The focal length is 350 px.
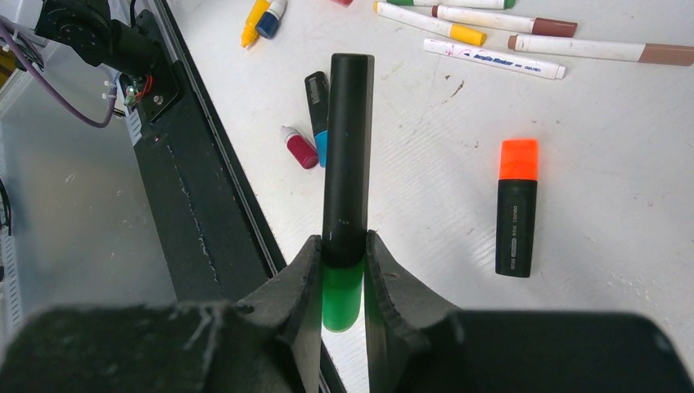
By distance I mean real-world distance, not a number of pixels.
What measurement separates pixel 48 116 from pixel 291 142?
589mm

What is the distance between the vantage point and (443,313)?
0.234 ft

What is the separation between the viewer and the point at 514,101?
293 millimetres

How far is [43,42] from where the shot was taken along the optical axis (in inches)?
26.80

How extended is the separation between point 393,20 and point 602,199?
0.823ft

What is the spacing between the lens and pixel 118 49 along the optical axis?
469mm

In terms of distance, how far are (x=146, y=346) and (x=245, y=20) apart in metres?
0.503

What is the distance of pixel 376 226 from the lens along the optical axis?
0.327m

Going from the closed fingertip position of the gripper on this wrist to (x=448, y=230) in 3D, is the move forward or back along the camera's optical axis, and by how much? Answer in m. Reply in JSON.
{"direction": "forward", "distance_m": 0.148}

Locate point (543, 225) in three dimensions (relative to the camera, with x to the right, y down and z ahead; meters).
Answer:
(0.149, 0.020, 0.268)

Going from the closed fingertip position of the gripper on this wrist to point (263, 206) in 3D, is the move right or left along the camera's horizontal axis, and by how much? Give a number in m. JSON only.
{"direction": "left", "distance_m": 0.090}

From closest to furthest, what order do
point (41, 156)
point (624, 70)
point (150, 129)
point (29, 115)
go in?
point (624, 70)
point (150, 129)
point (41, 156)
point (29, 115)

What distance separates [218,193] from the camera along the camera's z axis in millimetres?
423

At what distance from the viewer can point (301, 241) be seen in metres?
0.359

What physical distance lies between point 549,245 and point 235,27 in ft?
1.453

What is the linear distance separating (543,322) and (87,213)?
661 mm

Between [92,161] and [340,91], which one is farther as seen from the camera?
[92,161]

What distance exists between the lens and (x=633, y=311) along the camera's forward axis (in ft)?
0.775

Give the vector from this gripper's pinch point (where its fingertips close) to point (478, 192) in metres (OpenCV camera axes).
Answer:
(0.110, -0.023, 0.144)

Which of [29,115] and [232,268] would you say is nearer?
[232,268]

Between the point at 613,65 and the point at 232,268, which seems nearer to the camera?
the point at 613,65

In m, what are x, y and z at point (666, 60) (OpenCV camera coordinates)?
(0.226, -0.099, 0.248)

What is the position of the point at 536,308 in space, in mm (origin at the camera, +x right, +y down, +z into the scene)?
(140, 81, 261)

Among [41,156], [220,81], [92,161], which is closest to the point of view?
[220,81]

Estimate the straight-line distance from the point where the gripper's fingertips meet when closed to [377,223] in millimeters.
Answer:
180

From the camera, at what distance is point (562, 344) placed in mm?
32

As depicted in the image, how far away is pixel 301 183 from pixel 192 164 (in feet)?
0.566
